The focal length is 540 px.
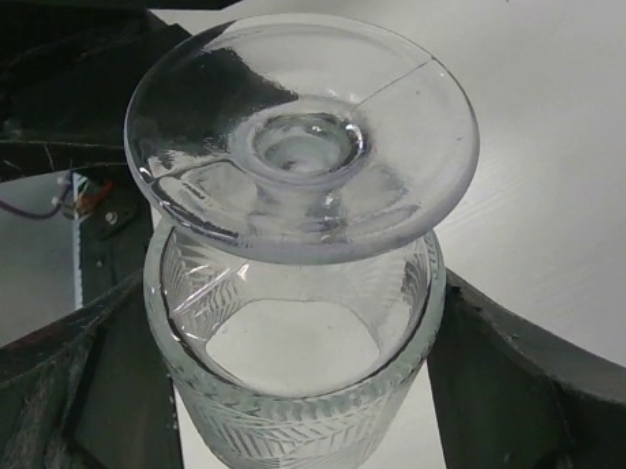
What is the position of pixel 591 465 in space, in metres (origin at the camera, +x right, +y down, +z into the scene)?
(0.033, 0.027, 0.064)

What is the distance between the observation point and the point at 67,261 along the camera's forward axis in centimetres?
64.6

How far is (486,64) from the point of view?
402mm

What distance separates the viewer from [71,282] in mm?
627

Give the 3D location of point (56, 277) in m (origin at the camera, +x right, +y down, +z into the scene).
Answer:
(-0.311, 0.052, 0.649)

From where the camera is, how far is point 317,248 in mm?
80

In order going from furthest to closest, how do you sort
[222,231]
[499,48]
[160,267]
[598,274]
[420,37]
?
[420,37] > [499,48] > [598,274] > [160,267] > [222,231]

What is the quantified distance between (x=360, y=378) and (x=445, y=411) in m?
0.038

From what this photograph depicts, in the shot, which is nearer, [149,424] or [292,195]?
[292,195]

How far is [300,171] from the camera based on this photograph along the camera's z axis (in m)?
0.088

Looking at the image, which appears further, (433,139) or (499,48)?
(499,48)

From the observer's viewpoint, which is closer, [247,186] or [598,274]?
[247,186]

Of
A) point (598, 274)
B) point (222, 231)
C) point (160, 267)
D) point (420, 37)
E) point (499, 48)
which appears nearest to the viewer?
point (222, 231)

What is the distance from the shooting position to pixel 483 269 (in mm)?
362

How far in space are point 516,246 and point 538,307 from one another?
4.2 cm

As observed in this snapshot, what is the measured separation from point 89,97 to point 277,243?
7.2cm

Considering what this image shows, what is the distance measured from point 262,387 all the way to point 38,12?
108 millimetres

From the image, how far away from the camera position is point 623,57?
0.346 meters

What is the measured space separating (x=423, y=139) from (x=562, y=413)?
1.84 inches

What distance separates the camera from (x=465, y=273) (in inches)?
14.48

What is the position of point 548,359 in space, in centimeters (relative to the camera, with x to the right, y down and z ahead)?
(3.7, 2.0, 8.5)

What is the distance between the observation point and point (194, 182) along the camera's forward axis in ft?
0.280

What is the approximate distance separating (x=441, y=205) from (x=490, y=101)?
337mm
